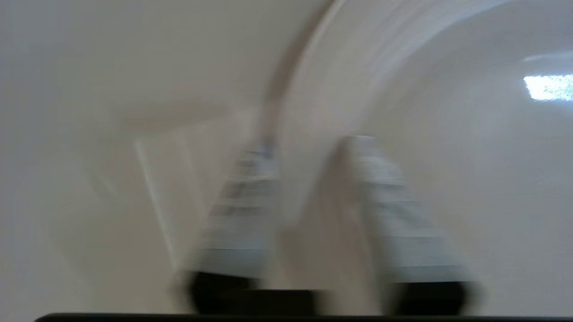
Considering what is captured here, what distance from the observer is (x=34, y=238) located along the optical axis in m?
0.164

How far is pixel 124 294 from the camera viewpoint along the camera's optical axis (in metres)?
0.164

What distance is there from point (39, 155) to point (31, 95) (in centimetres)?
3.1

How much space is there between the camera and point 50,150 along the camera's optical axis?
0.152 m

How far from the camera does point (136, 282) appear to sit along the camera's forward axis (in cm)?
15.9

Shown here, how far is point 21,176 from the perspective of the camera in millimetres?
156

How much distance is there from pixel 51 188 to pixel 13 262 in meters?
0.056

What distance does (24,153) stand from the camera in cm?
15.3

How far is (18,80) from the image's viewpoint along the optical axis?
14.4 cm

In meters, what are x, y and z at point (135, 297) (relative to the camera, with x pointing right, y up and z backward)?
(-0.086, -0.075, -0.163)

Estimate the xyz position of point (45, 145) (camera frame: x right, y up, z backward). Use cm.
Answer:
(-12.7, 1.0, -15.2)

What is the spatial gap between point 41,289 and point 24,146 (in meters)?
0.086

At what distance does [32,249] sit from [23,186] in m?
0.038

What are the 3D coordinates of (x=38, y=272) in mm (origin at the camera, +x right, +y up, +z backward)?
(-146, -63, -169)

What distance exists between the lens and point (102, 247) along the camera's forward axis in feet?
0.518

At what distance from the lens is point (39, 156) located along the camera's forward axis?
0.503 feet

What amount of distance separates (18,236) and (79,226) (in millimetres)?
39

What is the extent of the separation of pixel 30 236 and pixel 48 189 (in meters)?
0.033
